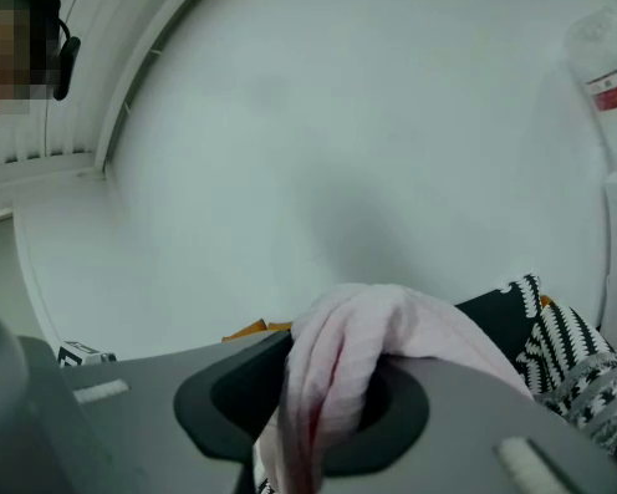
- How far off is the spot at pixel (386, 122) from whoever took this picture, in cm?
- About 54 centimeters.
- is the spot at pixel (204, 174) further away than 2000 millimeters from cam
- No.
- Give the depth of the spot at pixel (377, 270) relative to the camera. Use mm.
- About 717 millimeters.
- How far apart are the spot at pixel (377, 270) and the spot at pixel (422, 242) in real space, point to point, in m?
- About 0.20 meters.
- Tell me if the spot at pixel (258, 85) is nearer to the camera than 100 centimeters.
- Yes.
